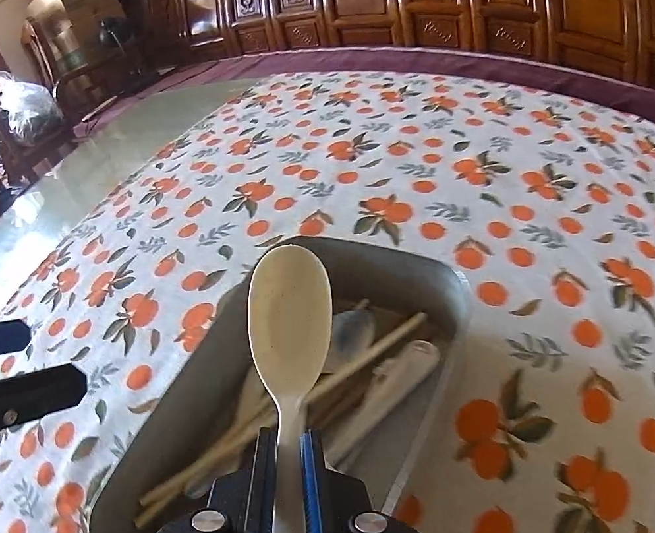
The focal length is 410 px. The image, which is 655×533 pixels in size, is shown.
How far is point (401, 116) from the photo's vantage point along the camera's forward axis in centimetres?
47.2

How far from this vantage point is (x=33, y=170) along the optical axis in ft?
4.23

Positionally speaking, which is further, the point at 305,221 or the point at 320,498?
the point at 305,221

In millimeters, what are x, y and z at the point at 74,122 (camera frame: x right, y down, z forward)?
(-1031, -667, 1409)

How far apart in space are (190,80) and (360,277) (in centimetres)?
137.7

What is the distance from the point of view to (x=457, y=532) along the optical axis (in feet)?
0.51

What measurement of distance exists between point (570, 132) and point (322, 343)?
0.43m

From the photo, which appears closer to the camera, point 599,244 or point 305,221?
point 599,244

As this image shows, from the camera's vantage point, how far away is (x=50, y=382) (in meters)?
0.12

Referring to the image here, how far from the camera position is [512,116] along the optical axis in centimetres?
44.3

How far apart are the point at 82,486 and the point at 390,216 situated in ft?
1.01

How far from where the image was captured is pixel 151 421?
17.3cm

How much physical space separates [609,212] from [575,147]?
119mm

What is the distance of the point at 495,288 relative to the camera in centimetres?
25.9

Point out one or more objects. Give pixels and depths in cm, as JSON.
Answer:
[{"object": "cream rice spoon", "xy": [290, 313], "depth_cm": 14.8}, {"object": "metal tray", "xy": [165, 413], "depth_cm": 18.1}]

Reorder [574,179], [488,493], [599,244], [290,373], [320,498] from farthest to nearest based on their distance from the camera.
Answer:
[574,179], [599,244], [488,493], [290,373], [320,498]

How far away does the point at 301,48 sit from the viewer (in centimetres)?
133.0

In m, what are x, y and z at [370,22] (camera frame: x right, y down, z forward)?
(0.155, -0.809, 1.155)
